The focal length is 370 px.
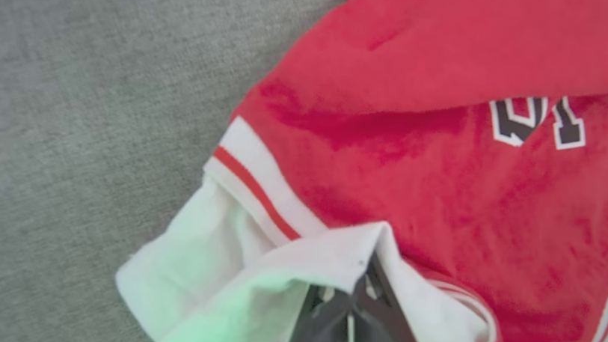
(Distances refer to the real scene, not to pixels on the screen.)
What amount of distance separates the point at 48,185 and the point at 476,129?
15.4 centimetres

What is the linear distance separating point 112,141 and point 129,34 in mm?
36

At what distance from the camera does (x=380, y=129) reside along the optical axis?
0.135m

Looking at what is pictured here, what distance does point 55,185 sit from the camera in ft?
0.421

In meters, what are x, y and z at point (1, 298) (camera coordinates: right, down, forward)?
(-0.099, 0.042, 0.126)

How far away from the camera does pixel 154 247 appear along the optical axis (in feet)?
0.408

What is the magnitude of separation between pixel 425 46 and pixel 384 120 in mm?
29

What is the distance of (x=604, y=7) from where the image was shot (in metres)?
0.139

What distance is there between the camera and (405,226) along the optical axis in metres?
0.133

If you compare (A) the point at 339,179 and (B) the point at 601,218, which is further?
(B) the point at 601,218

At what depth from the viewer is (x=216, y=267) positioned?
0.123 m

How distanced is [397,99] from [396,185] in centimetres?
3.1

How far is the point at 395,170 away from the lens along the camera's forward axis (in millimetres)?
134

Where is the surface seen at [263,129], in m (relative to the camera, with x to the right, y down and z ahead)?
(-0.013, -0.014, 0.127)

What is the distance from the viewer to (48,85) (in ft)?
0.425

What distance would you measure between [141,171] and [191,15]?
0.056 m

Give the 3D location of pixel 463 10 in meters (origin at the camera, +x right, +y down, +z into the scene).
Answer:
(0.059, -0.060, 0.132)

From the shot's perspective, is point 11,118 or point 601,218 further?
point 601,218

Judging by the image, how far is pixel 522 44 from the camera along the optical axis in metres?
0.133

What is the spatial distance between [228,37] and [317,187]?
0.061 m
